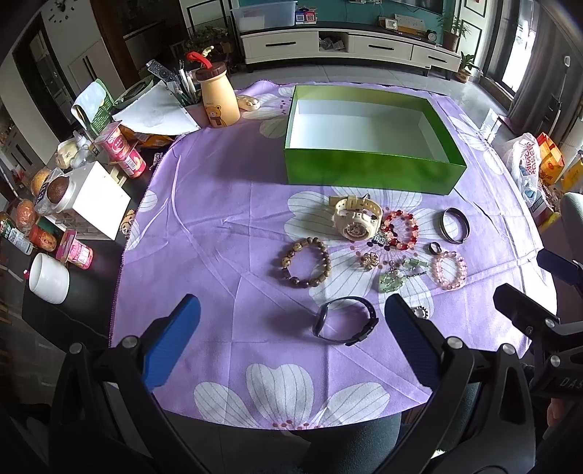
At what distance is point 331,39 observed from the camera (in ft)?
4.42

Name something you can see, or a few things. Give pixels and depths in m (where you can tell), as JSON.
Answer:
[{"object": "cream watch", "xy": [355, 218], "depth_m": 0.259}, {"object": "black band", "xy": [344, 324]}, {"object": "purple flowered cloth", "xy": [226, 226], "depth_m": 0.312}, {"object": "white box", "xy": [95, 199]}, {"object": "empty green box", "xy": [368, 169], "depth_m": 0.291}, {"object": "red bead bracelet", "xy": [400, 229]}]

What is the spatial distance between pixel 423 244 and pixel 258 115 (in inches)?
16.24

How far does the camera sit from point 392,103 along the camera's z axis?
37.1 centimetres

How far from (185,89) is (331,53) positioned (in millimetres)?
1612

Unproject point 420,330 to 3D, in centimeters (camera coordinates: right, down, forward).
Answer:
(5.3, 4.0, 7.4)

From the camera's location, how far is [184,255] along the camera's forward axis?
0.969 ft

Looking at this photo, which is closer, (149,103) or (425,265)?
(425,265)

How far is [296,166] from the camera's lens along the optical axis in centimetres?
30.4

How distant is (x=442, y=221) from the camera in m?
0.28

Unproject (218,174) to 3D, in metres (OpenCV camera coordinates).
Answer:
(-0.126, -0.098, 0.365)

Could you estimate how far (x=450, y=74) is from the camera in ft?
4.67

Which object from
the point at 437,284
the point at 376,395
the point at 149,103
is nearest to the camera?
the point at 376,395

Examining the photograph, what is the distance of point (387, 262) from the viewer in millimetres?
272

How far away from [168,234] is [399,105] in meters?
0.50

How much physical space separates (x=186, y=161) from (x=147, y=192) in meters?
0.10

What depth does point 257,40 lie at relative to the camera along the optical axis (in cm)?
125.5
